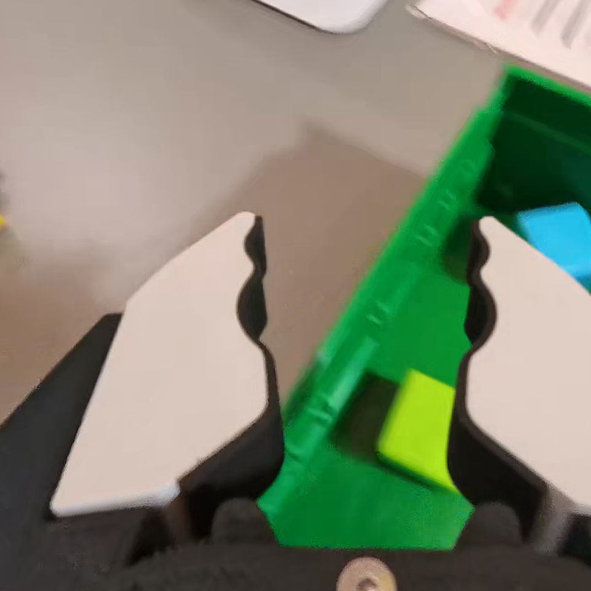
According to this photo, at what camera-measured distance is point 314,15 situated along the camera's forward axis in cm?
38.7

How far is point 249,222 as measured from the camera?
12.3cm

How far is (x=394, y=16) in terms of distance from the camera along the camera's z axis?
1.267 ft

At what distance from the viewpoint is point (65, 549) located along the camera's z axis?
65mm

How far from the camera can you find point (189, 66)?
382mm

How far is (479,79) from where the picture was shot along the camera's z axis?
35.5 cm

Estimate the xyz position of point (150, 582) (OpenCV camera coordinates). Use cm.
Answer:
(-1.4, 2.8, 5.7)

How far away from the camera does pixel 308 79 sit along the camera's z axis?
0.369 m

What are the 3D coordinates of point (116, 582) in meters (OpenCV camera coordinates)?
(-0.017, 0.029, 0.058)

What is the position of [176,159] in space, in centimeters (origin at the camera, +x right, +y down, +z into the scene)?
(-7.8, -9.8, 35.2)

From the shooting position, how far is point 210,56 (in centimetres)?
38.4

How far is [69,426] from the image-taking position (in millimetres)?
79
